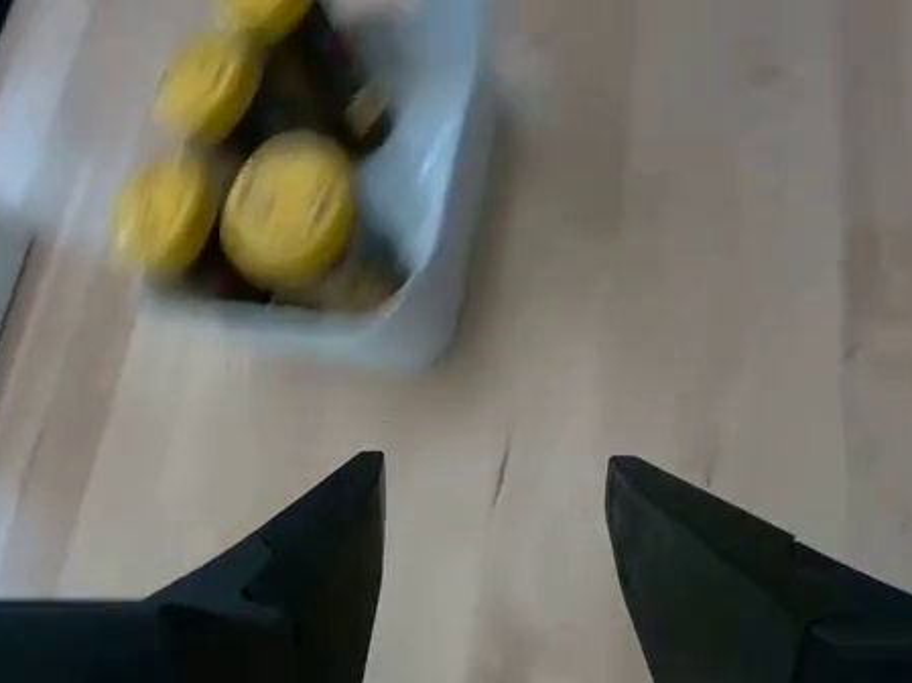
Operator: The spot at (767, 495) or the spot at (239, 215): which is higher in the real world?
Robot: The spot at (239, 215) is higher.
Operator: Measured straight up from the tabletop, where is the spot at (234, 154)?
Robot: Its height is 8.6 cm.
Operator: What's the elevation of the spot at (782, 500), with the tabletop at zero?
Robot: It's 0.0 cm up.
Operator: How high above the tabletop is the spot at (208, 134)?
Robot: It's 10.3 cm up.
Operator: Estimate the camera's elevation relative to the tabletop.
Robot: It's 29.8 cm up.
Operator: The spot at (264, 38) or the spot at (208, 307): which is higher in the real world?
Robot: It's the spot at (264, 38).
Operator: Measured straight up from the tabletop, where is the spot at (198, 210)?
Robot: Its height is 10.9 cm.
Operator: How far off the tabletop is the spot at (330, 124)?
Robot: Its height is 3.8 cm.
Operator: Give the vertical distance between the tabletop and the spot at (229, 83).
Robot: It's 11.3 cm up.
